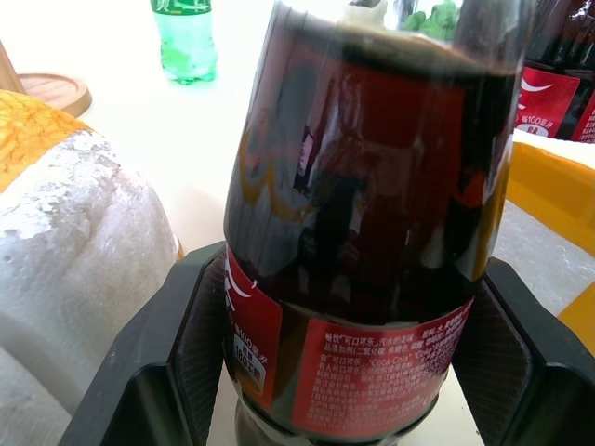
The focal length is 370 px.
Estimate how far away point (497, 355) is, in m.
0.07
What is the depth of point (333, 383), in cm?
6.2
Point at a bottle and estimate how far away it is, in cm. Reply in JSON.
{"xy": [381, 264], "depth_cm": 5.5}
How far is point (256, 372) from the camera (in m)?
0.07
